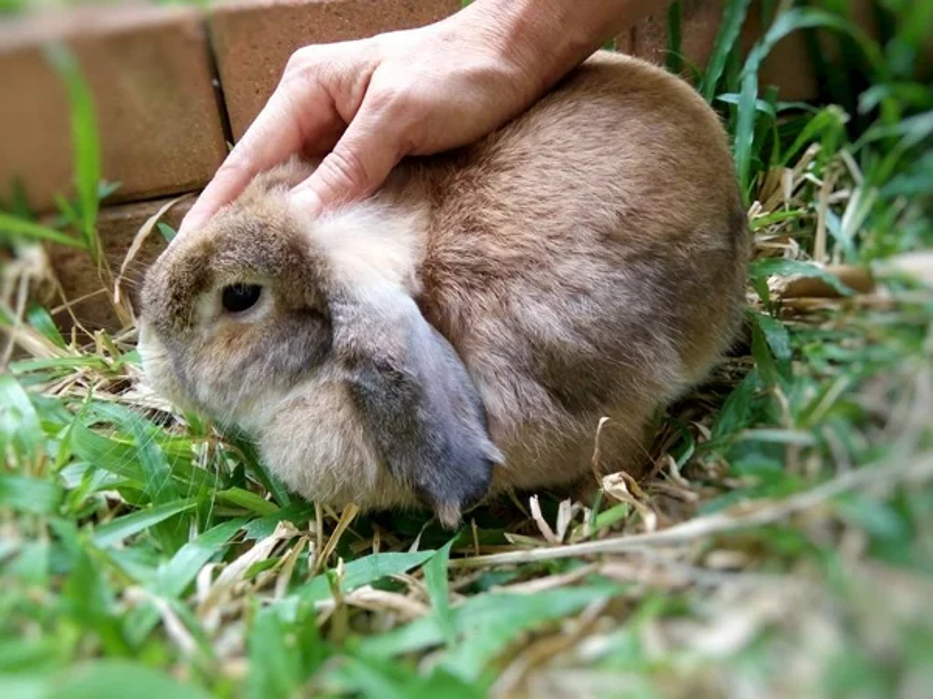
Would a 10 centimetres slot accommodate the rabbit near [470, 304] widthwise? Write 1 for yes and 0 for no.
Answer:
0
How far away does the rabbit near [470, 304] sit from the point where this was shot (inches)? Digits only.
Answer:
20.8
